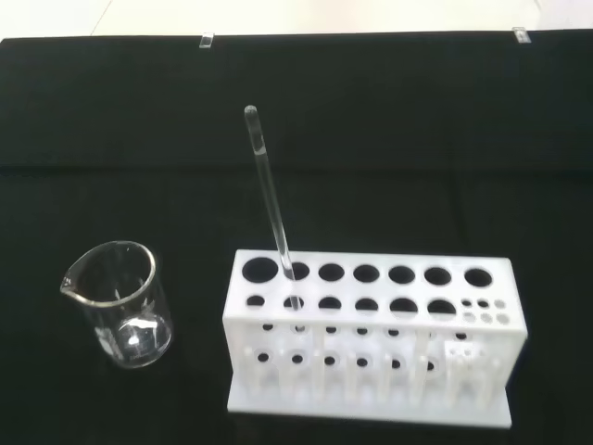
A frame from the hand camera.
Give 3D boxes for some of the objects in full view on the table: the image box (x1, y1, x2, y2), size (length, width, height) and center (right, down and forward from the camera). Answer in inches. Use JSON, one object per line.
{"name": "white test tube rack", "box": [223, 250, 527, 428], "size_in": [8.8, 4.0, 3.5], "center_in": [2.3, 3.7, 18.5]}
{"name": "clear glass beaker", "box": [60, 241, 172, 368], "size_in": [2.8, 2.7, 3.8], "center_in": [-5.8, 2.9, 19.4]}

